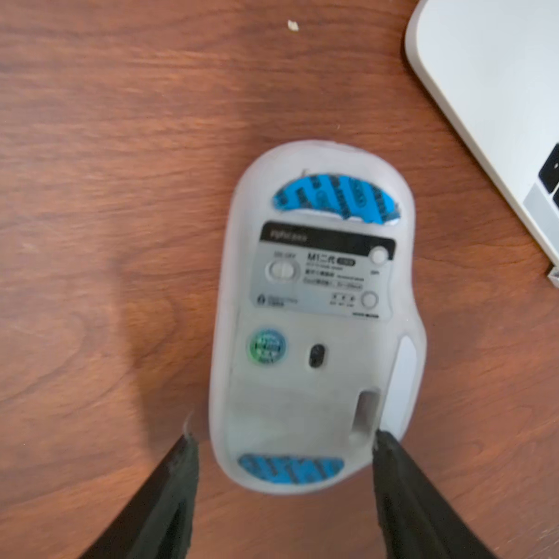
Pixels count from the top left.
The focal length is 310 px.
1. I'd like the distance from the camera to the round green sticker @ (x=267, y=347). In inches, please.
approximately 3.7 in
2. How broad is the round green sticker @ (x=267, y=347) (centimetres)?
approximately 1.1 cm
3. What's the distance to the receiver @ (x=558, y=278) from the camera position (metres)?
approximately 0.185 m
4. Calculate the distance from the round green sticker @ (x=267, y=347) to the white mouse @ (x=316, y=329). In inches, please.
approximately 0.6 in
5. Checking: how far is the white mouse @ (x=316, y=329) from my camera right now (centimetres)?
approximately 9.5 cm
